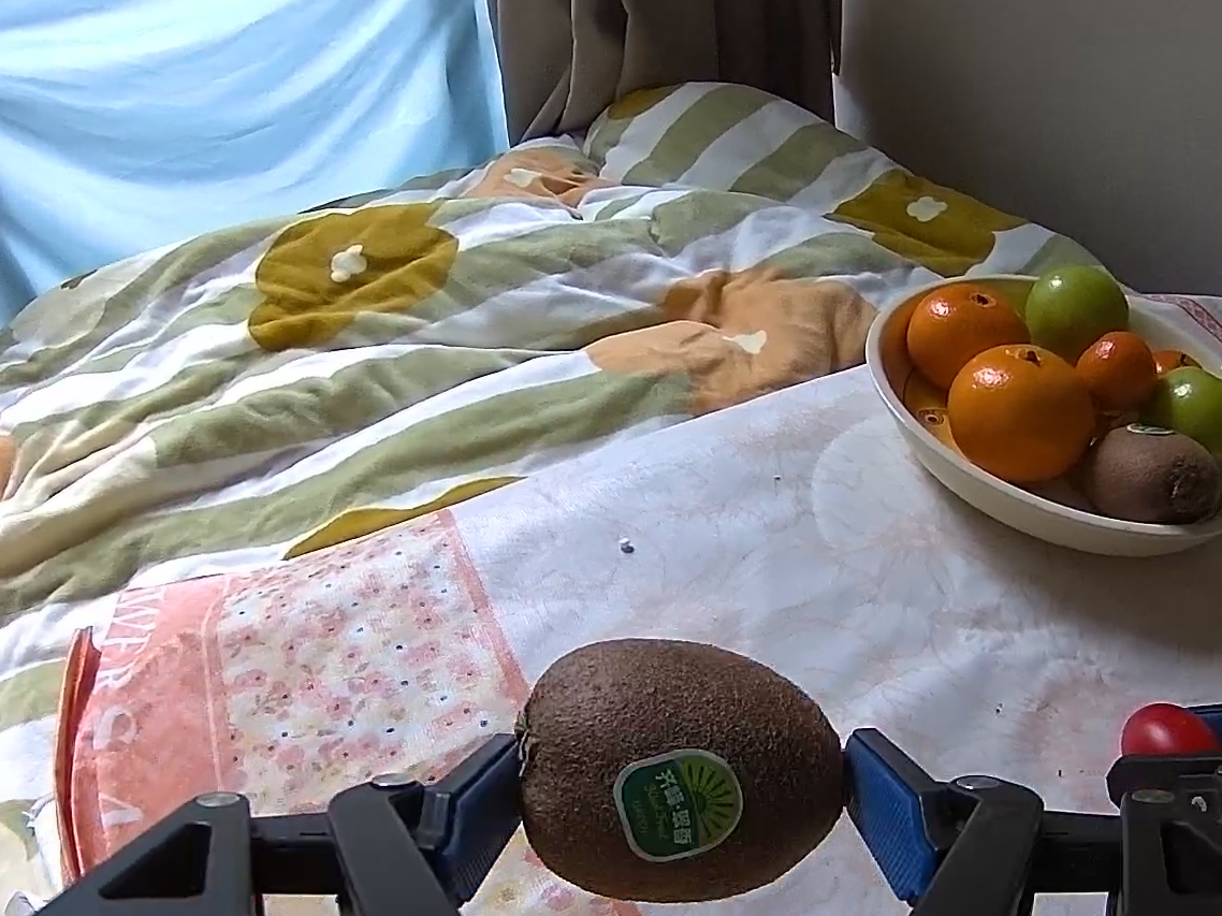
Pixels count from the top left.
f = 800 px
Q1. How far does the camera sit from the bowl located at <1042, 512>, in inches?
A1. 10.4

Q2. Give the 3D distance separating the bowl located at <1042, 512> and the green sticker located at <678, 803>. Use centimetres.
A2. 19.9

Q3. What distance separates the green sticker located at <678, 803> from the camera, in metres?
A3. 0.123

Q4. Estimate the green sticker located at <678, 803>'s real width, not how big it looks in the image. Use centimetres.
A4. 2.0

